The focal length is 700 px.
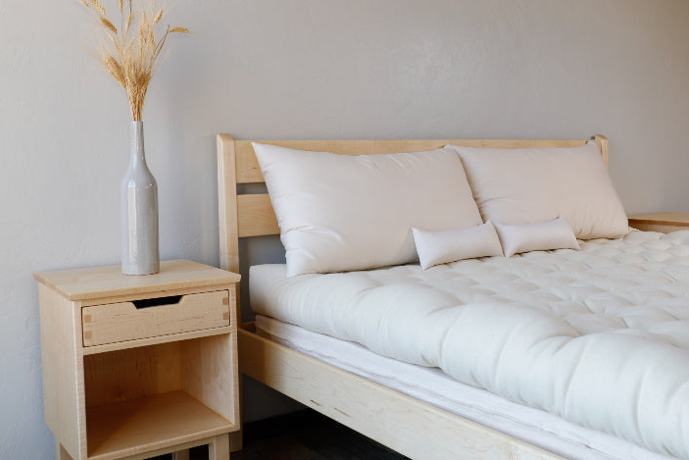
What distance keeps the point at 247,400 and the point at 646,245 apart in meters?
1.54

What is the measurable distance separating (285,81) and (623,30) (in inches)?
80.6

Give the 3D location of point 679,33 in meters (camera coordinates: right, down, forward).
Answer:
(1.86, -1.09, 3.84)

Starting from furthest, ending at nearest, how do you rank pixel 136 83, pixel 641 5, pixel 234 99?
pixel 641 5, pixel 234 99, pixel 136 83

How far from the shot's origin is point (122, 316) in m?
1.70

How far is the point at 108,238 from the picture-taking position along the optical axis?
207 centimetres

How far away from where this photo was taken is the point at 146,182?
1858 millimetres

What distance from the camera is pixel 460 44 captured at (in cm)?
284

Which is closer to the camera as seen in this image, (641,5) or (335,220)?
(335,220)

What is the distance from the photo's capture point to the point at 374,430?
1.58m

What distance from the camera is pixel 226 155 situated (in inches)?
86.6

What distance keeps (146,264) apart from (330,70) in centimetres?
102

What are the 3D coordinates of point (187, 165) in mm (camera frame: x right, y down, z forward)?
(-495, -204, 2203)

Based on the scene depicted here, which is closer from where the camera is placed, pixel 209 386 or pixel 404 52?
pixel 209 386

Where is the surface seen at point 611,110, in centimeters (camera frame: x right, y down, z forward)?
(135, -61, 352)

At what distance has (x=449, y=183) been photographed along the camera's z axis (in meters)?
2.34

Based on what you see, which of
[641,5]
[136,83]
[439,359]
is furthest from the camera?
[641,5]

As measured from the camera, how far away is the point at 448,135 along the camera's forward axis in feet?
9.29

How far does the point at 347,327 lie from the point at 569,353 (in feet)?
2.02

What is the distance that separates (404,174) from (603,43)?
5.81 ft

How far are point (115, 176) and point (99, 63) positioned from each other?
330 millimetres

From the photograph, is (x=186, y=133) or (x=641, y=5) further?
(x=641, y=5)

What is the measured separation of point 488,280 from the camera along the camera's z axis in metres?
1.87
